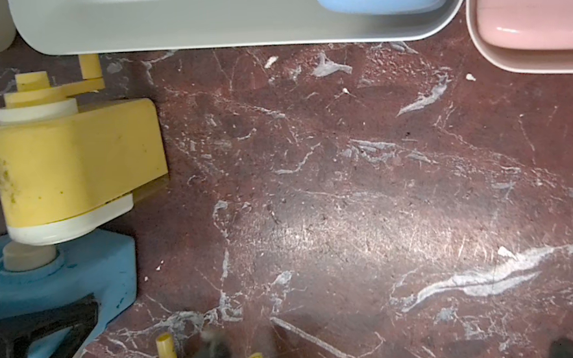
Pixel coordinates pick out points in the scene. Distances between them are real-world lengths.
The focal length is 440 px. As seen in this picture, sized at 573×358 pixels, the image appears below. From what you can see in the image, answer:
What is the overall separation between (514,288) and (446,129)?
101mm

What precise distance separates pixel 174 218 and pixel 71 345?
0.088m

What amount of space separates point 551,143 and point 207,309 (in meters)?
0.266

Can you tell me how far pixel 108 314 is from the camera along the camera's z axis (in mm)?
355

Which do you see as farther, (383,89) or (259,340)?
(259,340)

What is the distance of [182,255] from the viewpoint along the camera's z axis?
355mm

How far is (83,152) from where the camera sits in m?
0.276

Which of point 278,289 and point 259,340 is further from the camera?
point 259,340

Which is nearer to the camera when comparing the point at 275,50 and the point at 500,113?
the point at 500,113

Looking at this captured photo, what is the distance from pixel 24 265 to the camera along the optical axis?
0.317 metres

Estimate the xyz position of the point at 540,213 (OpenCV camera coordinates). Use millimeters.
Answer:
(146, 20, 232)

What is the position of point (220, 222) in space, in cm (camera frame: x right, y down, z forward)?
(-4.2, 2.6, 33.1)

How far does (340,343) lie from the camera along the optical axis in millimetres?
319

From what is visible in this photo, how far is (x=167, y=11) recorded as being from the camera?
29.0 cm

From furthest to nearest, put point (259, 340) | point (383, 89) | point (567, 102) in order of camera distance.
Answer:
point (259, 340)
point (383, 89)
point (567, 102)

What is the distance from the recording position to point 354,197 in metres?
0.281

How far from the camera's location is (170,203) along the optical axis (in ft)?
1.132

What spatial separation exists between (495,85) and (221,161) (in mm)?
186

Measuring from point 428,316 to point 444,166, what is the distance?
0.096 meters

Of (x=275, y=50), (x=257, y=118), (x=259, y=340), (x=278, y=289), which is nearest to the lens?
(x=275, y=50)

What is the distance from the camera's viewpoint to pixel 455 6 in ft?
0.597

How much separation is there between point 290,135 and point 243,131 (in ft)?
0.110

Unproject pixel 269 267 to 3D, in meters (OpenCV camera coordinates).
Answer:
(-0.008, 0.055, 0.325)
